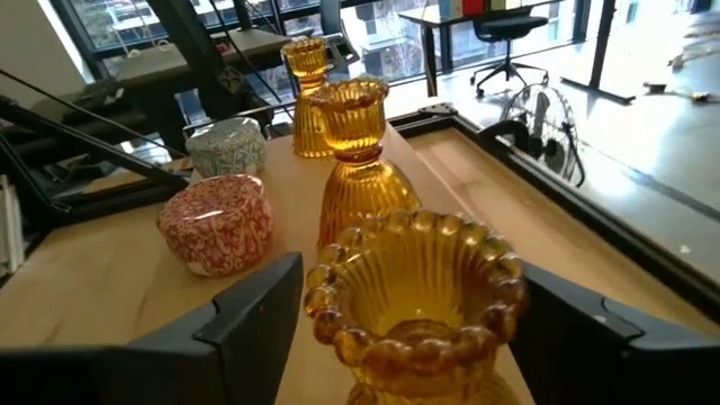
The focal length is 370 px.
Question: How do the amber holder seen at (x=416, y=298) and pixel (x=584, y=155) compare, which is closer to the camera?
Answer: The closer one is the amber holder seen at (x=416, y=298).

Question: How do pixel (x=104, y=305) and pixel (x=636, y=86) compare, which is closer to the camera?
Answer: The closer one is pixel (x=104, y=305).

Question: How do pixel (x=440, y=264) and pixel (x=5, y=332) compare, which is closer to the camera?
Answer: The closer one is pixel (x=440, y=264).

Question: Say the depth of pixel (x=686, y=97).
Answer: That's 2.6 metres.

